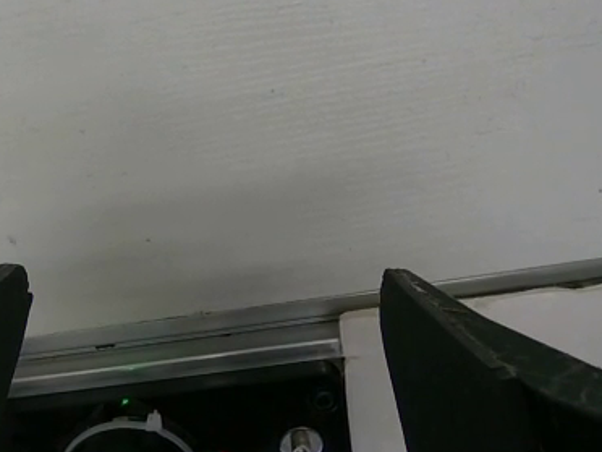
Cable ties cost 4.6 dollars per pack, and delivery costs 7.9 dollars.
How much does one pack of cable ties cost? A pack of cable ties costs 4.6 dollars.
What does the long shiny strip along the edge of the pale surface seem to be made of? It seems to be made of metal.
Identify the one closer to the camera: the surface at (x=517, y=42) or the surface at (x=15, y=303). the surface at (x=15, y=303)
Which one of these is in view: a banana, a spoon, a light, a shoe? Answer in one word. Light
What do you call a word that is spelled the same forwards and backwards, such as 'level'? A palindrome
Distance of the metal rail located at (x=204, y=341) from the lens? 28.3 cm
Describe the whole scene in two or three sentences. A broad, pale, slightly speckled surface fills most of the view, with a silvery strip running along its lower edge. Below it is a dark area holding a pale curved band, a small round shiny part and a tiny glowing green spot. Dark gripper fingers reach in from the left edge and the lower right.
